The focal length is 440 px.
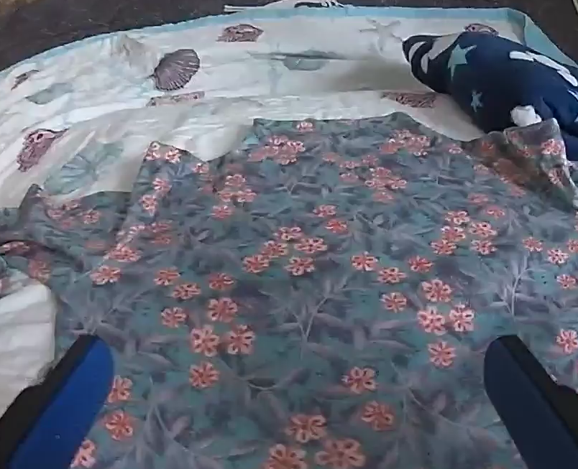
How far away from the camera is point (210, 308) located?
11.80 inches

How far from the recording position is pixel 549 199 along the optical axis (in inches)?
12.94

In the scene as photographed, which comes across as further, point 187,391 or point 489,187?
point 489,187

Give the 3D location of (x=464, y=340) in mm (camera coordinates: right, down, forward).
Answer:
(103, 63, 241)

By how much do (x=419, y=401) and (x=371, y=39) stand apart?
799 millimetres

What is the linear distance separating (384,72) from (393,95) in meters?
0.220

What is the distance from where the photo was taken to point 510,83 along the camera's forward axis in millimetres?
429

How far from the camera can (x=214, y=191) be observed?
0.426 metres

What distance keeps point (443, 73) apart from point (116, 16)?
0.918 metres

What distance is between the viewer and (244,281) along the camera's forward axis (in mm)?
316

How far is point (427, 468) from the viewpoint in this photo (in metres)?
0.186

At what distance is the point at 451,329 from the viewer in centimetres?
24.9

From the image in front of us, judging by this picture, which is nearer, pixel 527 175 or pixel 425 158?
pixel 527 175

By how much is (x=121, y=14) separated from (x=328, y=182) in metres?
0.966

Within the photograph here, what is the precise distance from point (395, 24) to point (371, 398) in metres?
0.857

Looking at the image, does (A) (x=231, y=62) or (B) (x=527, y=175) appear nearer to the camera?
(B) (x=527, y=175)

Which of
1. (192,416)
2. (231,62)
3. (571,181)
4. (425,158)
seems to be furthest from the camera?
(231,62)

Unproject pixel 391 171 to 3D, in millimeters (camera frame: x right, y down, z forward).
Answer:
(97, -60, 410)

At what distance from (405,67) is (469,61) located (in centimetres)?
30.0

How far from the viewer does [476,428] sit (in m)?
0.196

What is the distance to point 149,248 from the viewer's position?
1.195ft

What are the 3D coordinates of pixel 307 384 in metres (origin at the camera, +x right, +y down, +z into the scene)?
(0.010, 0.085, 0.240)

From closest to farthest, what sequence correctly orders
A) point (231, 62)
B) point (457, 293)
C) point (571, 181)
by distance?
point (457, 293) < point (571, 181) < point (231, 62)
